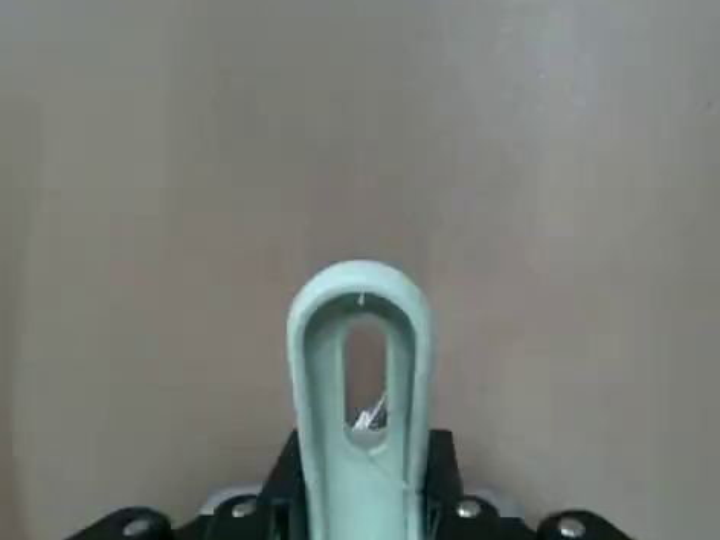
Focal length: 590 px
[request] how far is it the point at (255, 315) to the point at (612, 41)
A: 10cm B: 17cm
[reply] B
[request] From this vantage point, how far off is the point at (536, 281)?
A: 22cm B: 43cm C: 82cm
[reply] A
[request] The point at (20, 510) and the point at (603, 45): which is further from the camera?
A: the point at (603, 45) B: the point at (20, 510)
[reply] B
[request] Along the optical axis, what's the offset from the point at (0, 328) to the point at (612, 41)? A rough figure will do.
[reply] -4cm
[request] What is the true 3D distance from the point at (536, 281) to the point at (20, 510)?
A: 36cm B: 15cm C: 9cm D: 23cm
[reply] D
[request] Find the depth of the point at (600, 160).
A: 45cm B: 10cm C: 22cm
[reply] C
